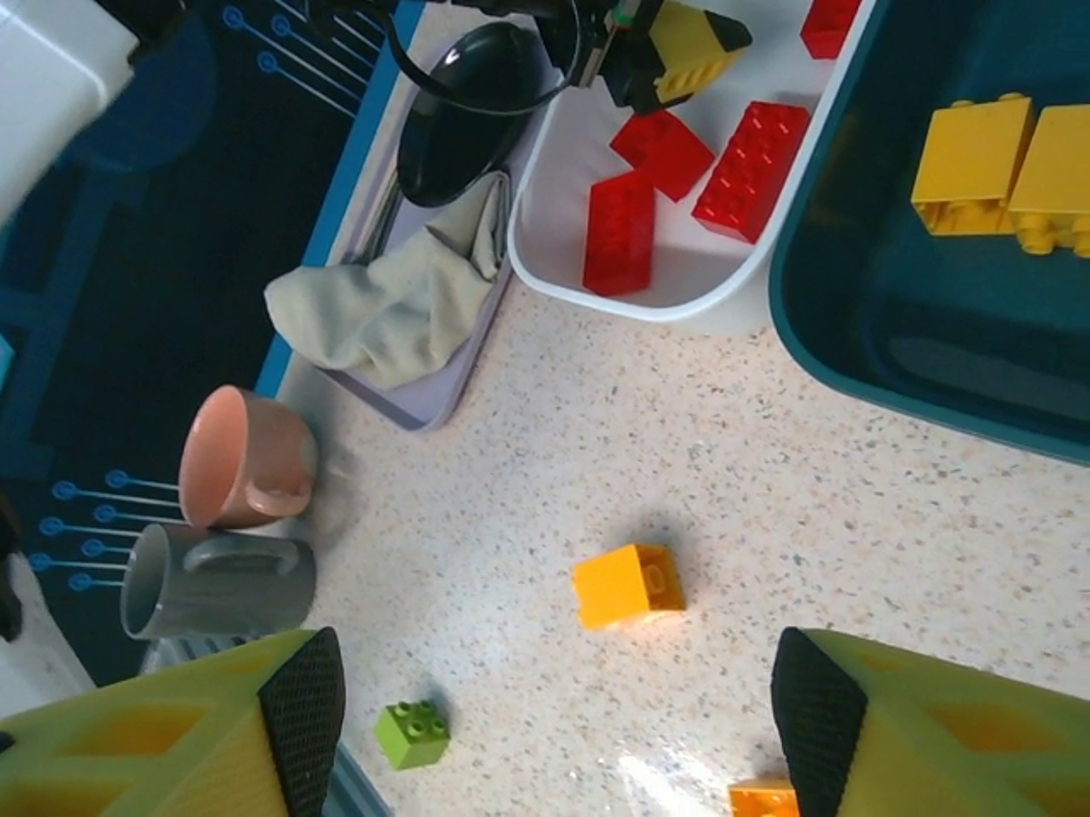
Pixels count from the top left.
How broad is the yellow lego near (625, 586)? In inches, please. Just the number.
1.3
How long would the yellow lego near (625, 586) be if I held it up to a ruler? In inches, please. Just the number.
1.9
For my depth test, please say which of the dark teal container near (959, 332) and the white container near (699, 273) is the farther object.
white container
